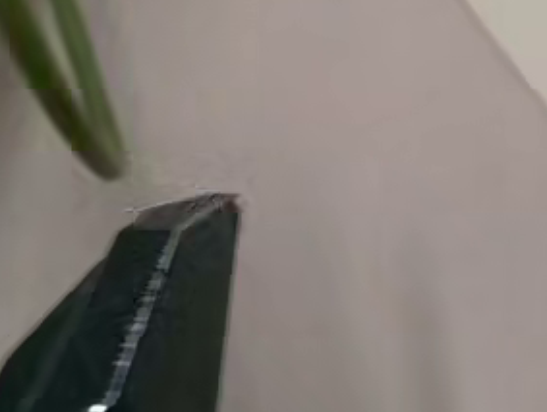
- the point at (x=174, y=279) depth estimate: 7 centimetres
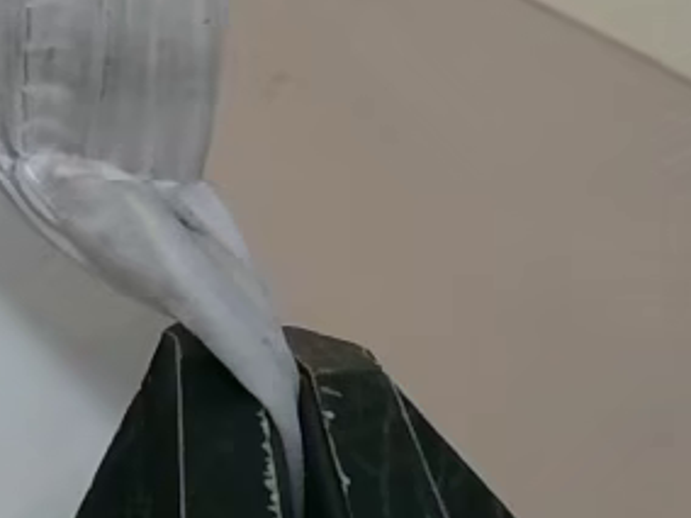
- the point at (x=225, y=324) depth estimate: 8 centimetres
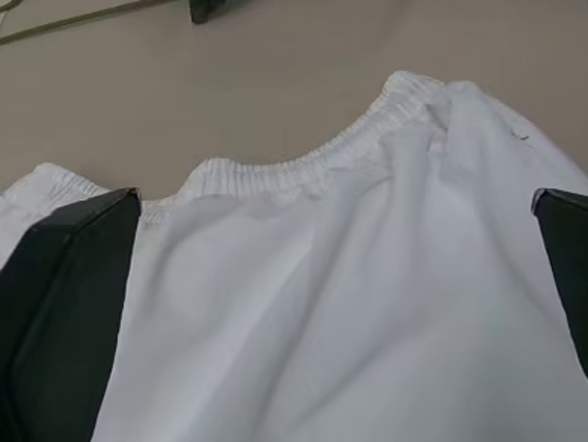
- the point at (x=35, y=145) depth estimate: 33 centimetres
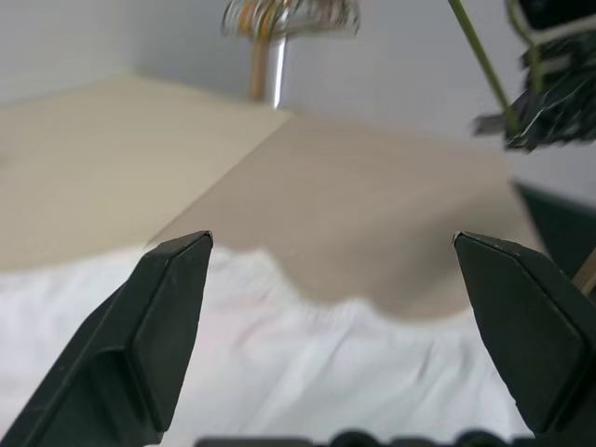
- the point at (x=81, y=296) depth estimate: 28 centimetres
